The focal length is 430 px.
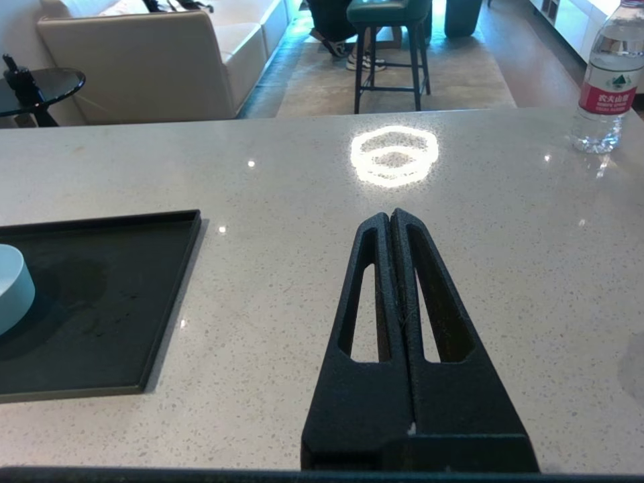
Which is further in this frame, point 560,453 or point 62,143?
point 62,143

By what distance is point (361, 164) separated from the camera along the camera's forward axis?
2.019 feet

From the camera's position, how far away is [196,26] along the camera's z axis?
6.207ft

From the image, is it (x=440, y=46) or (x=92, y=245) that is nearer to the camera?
(x=92, y=245)

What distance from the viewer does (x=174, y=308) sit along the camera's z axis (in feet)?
1.481

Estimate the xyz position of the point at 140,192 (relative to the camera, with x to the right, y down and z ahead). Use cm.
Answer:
(-25.5, -6.8, 62.5)

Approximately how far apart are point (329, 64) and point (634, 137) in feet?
8.360

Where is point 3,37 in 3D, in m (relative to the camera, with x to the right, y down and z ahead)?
(-1.313, -0.846, 1.881)

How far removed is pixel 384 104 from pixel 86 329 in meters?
2.248

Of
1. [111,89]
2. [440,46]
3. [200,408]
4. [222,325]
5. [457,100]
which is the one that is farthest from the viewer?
[440,46]

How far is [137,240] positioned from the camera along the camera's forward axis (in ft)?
1.762

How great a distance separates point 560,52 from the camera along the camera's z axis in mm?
2873

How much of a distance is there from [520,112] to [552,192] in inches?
8.62

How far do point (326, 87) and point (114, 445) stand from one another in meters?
2.533

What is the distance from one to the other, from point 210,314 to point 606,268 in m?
0.406

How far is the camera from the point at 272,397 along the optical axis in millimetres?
362

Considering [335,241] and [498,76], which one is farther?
[498,76]

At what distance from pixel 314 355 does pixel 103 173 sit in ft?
1.570

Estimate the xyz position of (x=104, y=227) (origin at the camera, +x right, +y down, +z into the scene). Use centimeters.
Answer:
(-27.3, -1.8, 56.1)

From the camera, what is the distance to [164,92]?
214.6 cm

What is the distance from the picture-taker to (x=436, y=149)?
62.3 cm

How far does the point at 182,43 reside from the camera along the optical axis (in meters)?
1.954

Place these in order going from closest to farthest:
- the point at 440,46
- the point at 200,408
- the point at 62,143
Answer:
the point at 200,408 → the point at 62,143 → the point at 440,46
